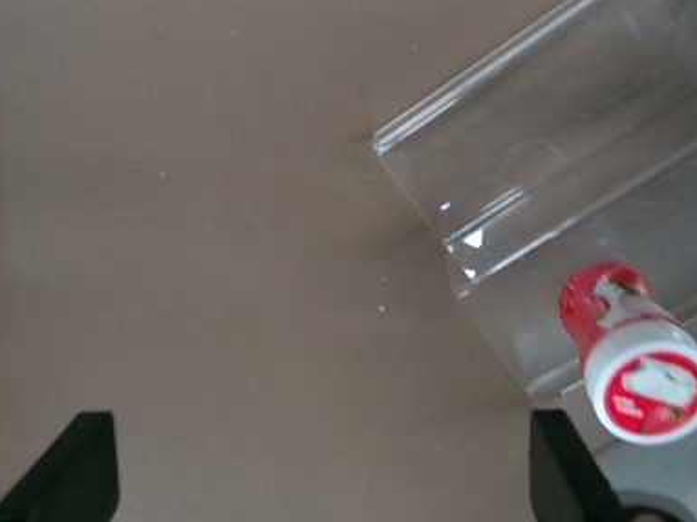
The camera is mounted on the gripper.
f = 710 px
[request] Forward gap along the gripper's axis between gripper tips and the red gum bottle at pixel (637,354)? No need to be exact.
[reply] 14 cm.
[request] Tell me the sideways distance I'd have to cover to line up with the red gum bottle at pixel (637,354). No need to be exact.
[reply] Right by 12 cm.
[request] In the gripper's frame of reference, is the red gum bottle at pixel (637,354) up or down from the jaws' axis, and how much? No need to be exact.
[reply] Down by 4 cm.
